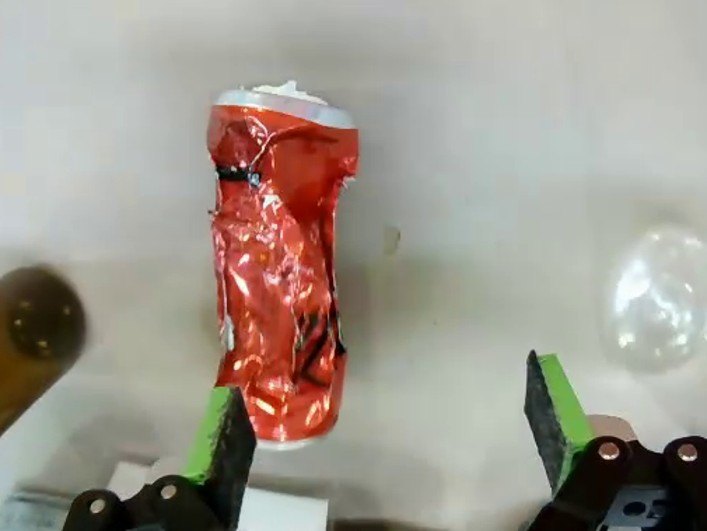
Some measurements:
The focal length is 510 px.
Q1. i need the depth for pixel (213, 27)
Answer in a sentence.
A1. Pixel (213, 27) appears at a camera distance of 0.190 metres.

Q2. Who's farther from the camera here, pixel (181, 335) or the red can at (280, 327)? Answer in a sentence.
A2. Of pixel (181, 335) and the red can at (280, 327), the one sitting further away is pixel (181, 335).

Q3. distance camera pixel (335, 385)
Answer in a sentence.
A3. The z-distance from the camera to pixel (335, 385) is 0.185 metres.

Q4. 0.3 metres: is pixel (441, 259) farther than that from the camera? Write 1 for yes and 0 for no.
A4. 0

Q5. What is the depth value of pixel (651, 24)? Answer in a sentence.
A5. Pixel (651, 24) lies at roughly 0.194 metres from the camera.

